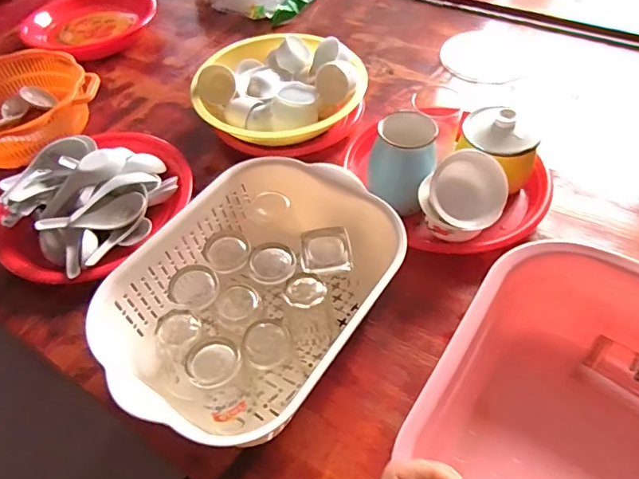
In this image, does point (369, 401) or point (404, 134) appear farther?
point (404, 134)

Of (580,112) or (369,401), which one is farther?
(580,112)

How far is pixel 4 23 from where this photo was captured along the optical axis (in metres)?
1.103

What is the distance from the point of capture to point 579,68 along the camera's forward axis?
799 mm

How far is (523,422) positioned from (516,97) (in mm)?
507

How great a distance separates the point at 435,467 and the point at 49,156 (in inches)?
22.91

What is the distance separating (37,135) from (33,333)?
320 millimetres

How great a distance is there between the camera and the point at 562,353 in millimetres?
468

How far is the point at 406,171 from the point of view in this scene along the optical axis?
55.1cm

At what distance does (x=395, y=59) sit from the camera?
0.828m

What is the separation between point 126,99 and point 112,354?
52.2cm

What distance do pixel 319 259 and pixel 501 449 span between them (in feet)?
0.784

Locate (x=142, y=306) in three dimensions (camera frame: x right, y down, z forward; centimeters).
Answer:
(-18.6, 7.0, 48.6)

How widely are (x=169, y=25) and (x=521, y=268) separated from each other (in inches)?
33.88

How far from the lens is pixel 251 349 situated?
0.418 meters

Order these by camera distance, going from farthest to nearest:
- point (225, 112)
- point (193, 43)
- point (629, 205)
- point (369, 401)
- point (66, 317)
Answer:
point (193, 43) > point (225, 112) > point (629, 205) > point (66, 317) > point (369, 401)

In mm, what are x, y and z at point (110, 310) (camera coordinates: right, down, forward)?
(-203, 68, 446)

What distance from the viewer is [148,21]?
917 millimetres

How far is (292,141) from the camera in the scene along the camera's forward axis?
2.230 ft

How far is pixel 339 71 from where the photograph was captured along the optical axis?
0.653 m

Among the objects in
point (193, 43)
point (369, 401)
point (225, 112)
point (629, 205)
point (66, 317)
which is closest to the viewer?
point (369, 401)

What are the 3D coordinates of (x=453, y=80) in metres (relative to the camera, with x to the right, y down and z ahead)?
(0.217, -0.260, 0.787)

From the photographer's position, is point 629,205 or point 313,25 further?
point 313,25
